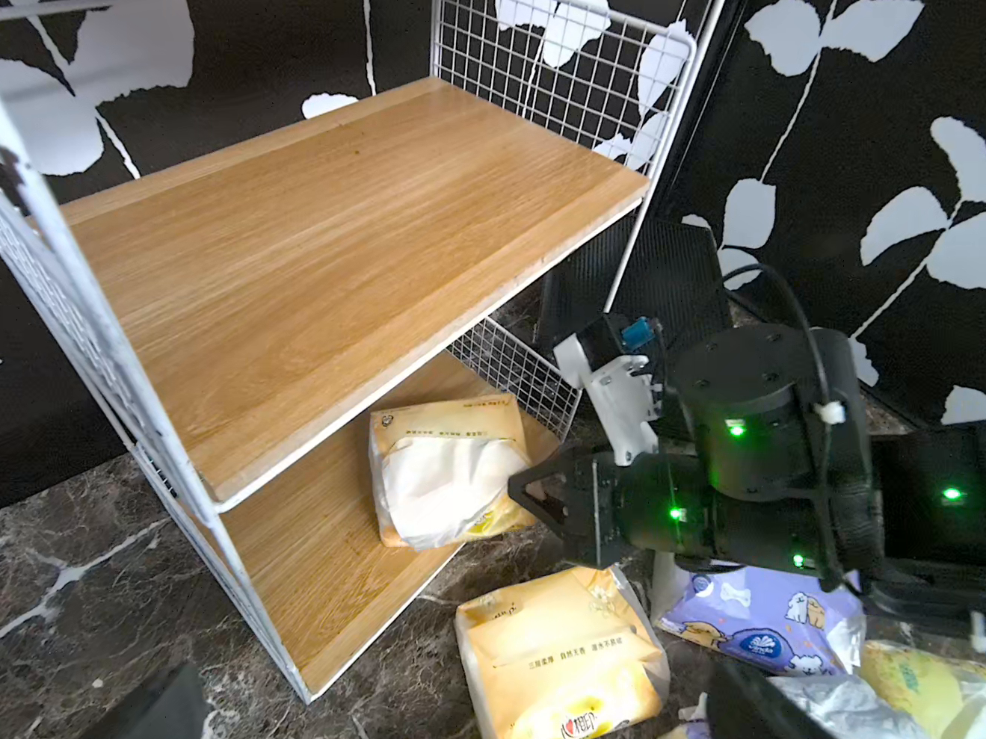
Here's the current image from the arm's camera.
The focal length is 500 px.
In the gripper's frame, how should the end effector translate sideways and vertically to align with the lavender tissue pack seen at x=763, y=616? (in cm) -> 21.4 to the right / 19.9 down
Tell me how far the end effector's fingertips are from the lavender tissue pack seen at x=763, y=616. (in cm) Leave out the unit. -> 35.0
